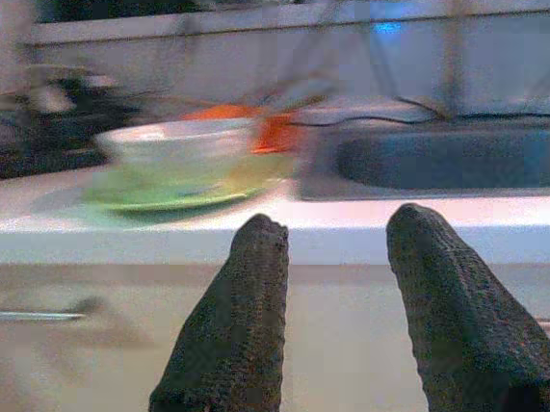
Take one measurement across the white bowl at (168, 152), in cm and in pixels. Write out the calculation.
Actual size ≈ 13.6 cm
Endpoints: (109, 157), (249, 146)
Apparent size = √((249 − 109)² + (157 − 146)²) = 140 px
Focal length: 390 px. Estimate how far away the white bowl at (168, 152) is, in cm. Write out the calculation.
Depth = focal length × actual size / apparent size = 390 × 13.6 / 140 = 37.9 cm
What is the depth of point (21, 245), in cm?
35.4
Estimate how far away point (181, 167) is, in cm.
37.0
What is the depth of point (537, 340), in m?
0.060
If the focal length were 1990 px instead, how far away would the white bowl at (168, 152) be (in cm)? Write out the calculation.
Depth = focal length × actual size / apparent size = 1990 × 13.6 / 140 = 193.3 cm
